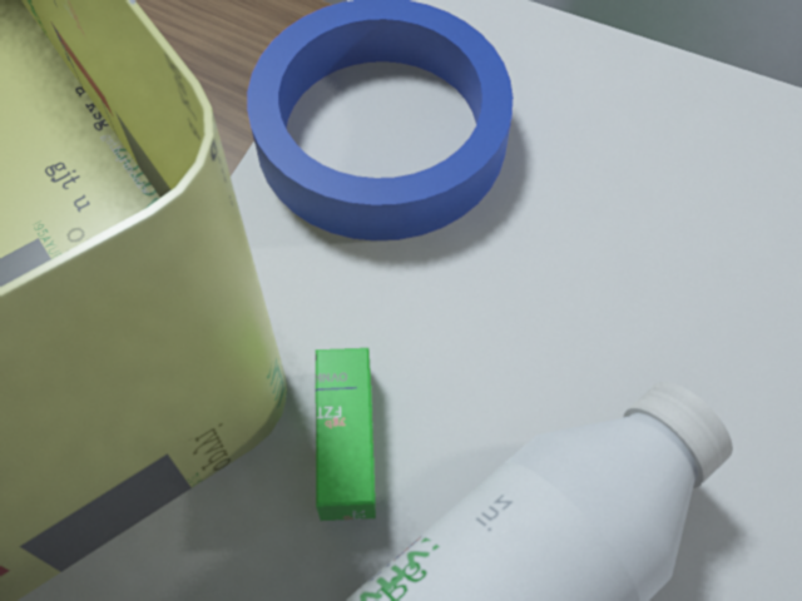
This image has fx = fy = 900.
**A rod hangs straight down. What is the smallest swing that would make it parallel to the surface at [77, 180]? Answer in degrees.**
~90°

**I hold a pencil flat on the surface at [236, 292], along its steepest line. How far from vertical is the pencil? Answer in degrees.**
~0°

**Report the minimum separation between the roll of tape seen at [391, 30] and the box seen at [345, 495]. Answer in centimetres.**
~5.2cm

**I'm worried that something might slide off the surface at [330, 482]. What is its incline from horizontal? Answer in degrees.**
~0°

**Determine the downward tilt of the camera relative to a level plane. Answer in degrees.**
~62°

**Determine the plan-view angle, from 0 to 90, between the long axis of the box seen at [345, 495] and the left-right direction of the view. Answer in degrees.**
~87°

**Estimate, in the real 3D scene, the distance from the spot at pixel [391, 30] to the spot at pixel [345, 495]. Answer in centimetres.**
~18.8cm

